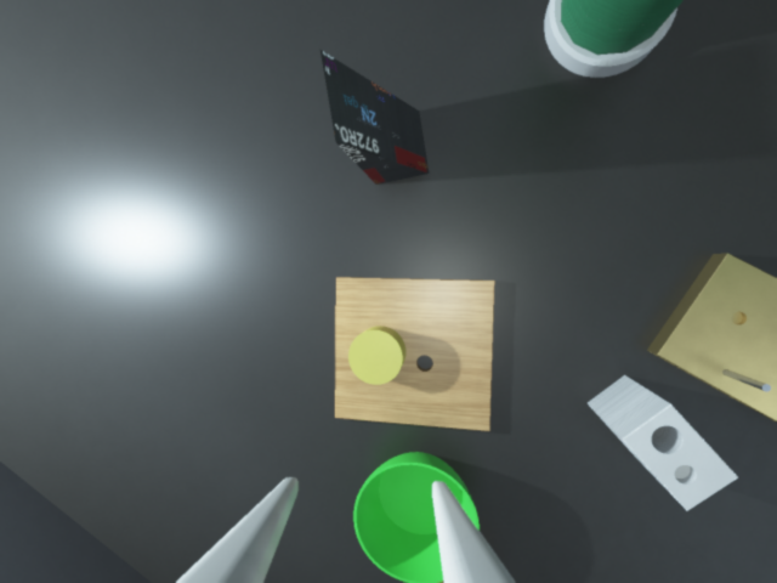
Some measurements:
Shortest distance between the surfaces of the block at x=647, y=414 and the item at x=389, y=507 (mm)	119 mm
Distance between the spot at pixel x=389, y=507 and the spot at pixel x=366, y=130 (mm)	326 mm
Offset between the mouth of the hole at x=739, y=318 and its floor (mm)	4 mm
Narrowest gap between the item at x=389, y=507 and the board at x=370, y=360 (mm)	24 mm
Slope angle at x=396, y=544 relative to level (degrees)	72°
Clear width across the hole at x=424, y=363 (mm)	15 mm
